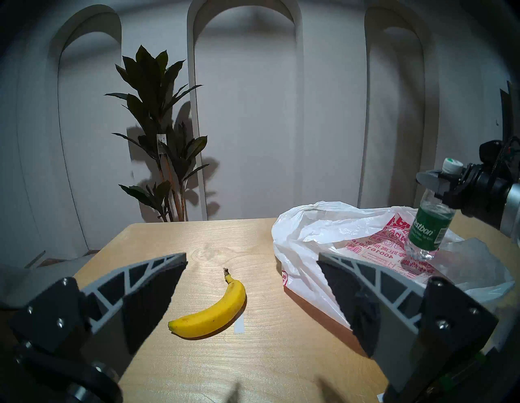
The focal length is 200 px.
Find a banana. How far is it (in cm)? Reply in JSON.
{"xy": [214, 312], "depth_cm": 25.7}
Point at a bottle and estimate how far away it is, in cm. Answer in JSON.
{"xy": [430, 225], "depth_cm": 28.3}
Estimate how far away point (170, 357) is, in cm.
21.8
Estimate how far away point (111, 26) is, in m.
1.231
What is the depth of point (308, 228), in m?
0.448
